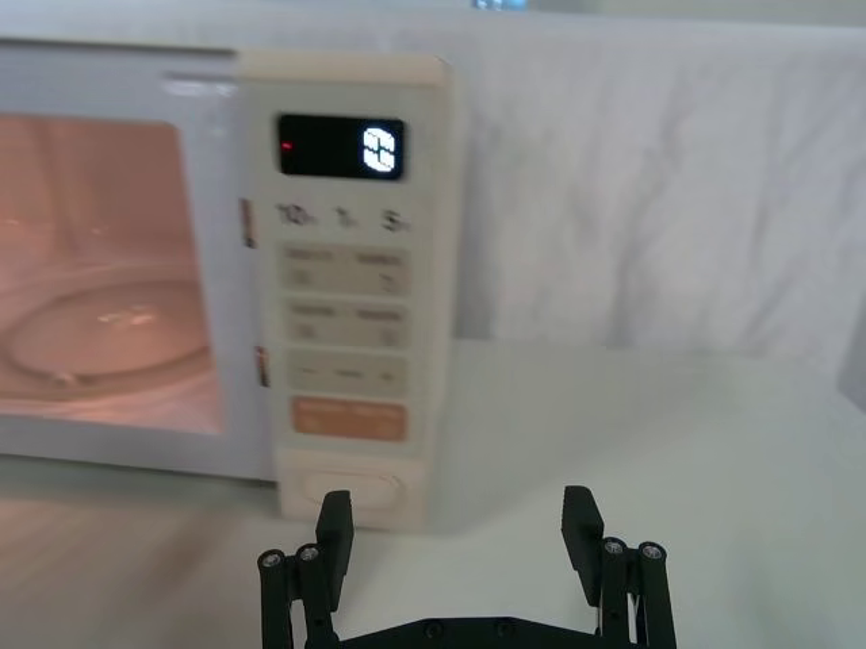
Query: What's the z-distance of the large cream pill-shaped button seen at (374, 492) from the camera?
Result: 288 millimetres
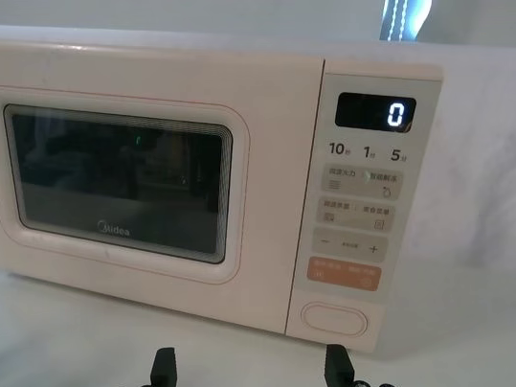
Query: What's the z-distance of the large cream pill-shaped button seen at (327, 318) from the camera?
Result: 337 millimetres
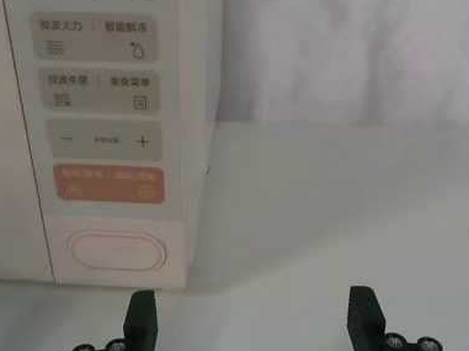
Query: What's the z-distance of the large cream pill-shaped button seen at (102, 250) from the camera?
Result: 282 millimetres
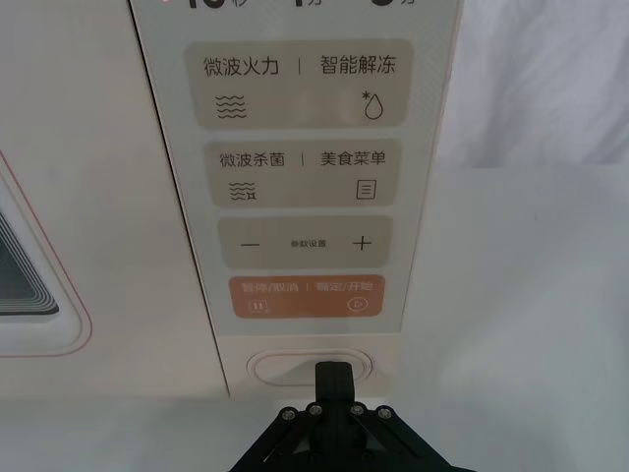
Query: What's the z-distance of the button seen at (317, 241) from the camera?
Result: 134 millimetres
